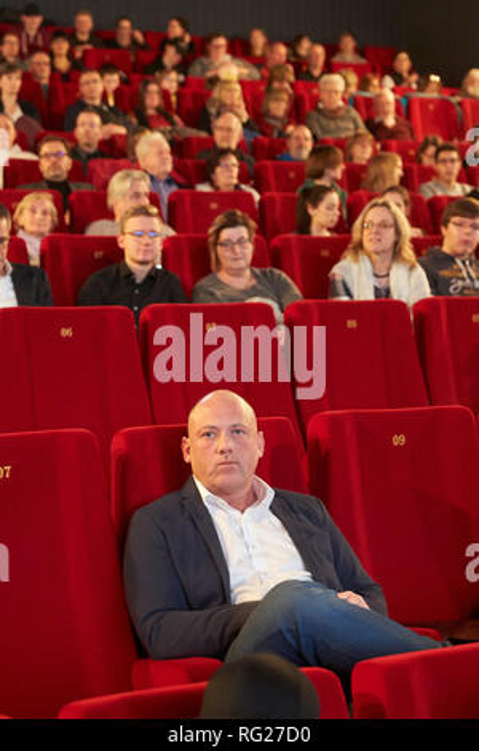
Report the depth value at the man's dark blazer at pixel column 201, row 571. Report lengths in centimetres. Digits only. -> 414.4
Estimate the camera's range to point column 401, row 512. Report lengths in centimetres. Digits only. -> 455.4
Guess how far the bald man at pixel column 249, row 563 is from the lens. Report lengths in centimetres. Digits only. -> 422.4
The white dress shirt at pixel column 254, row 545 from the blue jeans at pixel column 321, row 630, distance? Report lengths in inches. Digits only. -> 23.0
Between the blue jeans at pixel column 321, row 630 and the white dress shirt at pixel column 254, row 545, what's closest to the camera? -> blue jeans
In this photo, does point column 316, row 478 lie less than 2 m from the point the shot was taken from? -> No
